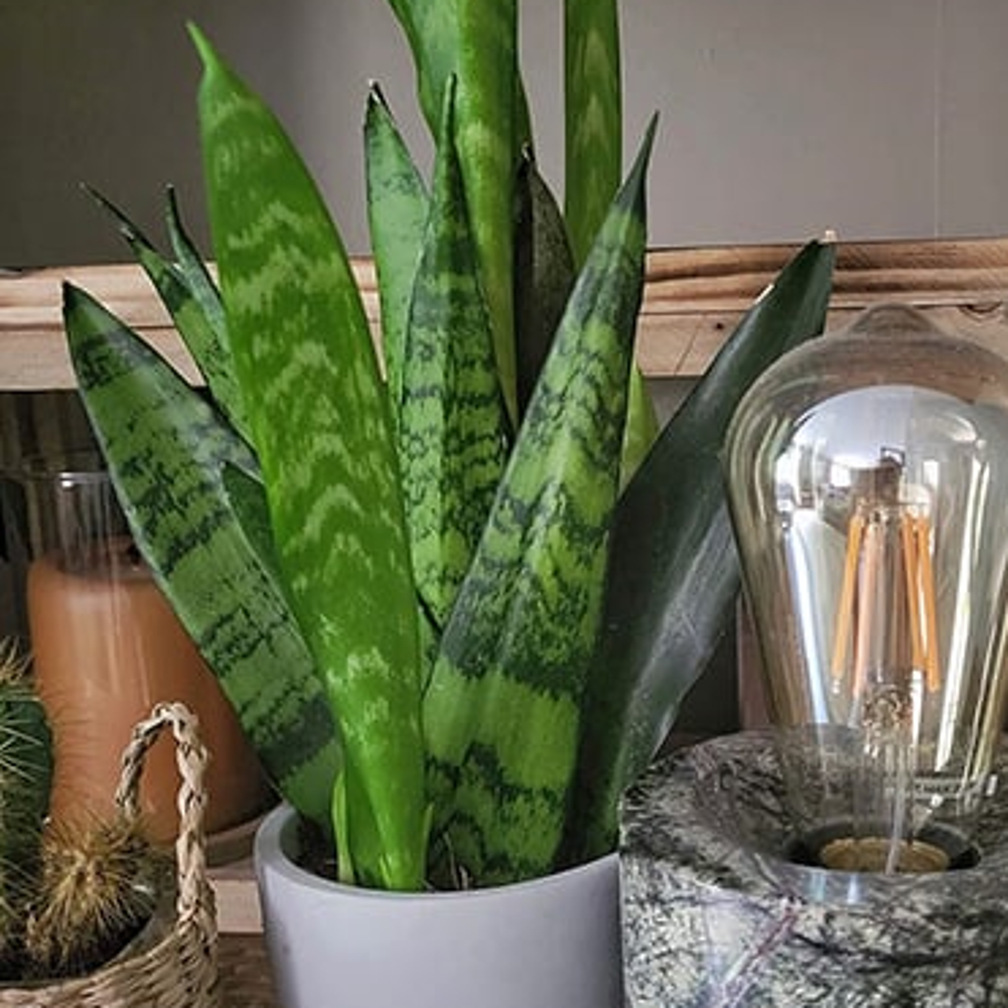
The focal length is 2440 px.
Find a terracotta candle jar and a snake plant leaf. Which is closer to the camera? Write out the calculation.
Terracotta candle jar: at (118, 661), depth ~ 69.4 cm
Snake plant leaf: at (324, 465), depth ~ 50.2 cm
Comparison: 50.2 < 69.4
Answer: snake plant leaf
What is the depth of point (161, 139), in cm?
80.9
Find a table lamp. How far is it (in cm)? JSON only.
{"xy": [889, 930], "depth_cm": 47.0}
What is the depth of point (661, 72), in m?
0.795
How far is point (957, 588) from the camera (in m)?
0.545
